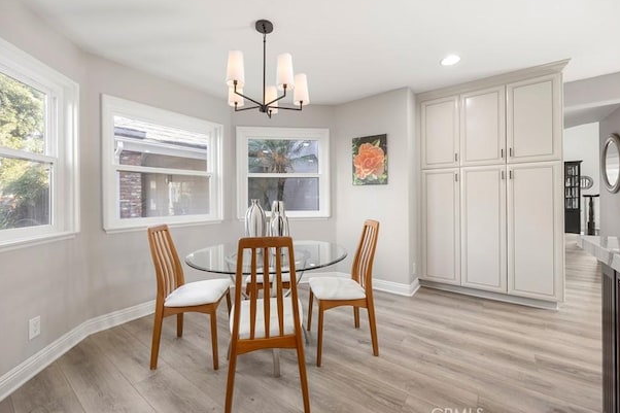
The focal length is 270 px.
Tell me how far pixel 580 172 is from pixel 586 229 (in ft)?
5.26

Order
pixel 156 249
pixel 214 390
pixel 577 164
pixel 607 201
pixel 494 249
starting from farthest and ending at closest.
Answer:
pixel 577 164, pixel 607 201, pixel 494 249, pixel 156 249, pixel 214 390

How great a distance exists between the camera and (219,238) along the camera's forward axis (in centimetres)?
341

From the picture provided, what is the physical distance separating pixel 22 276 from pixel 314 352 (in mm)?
1984

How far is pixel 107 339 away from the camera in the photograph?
2246 mm

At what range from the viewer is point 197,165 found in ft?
10.8

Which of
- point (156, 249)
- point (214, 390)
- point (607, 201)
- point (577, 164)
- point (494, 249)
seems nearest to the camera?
point (214, 390)

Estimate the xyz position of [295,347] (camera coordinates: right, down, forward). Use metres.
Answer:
(-0.08, 0.77, 1.49)

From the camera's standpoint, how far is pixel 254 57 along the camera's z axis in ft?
7.94

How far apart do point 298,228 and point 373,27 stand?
2.40 meters

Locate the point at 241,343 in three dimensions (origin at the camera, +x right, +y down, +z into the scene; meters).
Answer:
(-0.35, 0.71, 1.42)

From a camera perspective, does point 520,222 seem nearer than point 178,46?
No

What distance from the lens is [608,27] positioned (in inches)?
79.9

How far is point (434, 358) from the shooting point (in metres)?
1.93

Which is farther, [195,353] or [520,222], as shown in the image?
[520,222]

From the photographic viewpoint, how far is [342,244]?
3.69m

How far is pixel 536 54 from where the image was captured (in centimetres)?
240

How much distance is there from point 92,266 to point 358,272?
90.2 inches

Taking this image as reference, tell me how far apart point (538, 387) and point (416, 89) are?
115 inches

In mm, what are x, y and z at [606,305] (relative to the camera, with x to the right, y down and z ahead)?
(1315, 439, 1207)

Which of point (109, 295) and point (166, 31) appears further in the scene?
point (109, 295)

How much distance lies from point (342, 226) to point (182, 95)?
2476mm

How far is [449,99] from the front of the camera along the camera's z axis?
3163 millimetres
